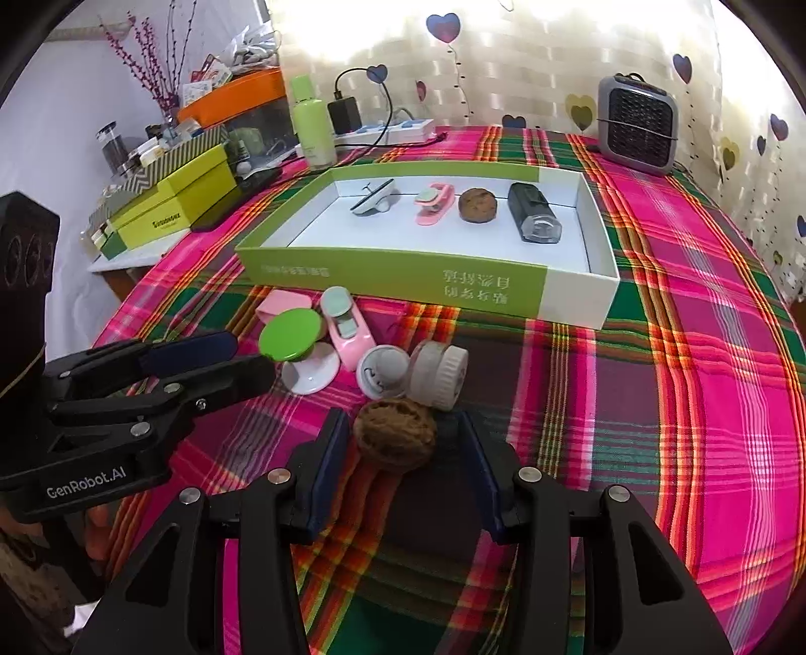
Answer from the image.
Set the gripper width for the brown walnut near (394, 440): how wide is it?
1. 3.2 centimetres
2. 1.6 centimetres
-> 1.
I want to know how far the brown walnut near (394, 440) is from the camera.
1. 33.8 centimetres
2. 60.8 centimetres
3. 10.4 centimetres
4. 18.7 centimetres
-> 3.
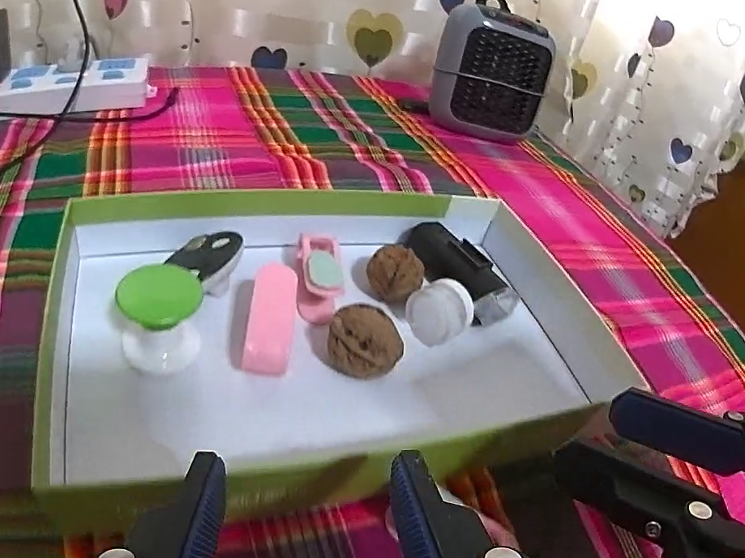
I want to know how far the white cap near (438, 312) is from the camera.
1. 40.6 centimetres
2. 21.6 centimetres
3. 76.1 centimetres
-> 2.
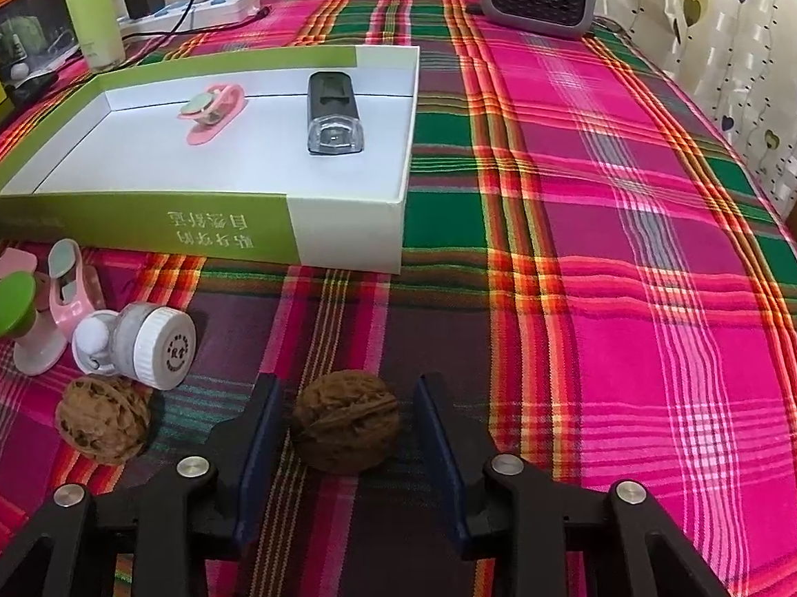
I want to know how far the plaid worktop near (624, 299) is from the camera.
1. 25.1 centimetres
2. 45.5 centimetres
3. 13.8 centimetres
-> 3.
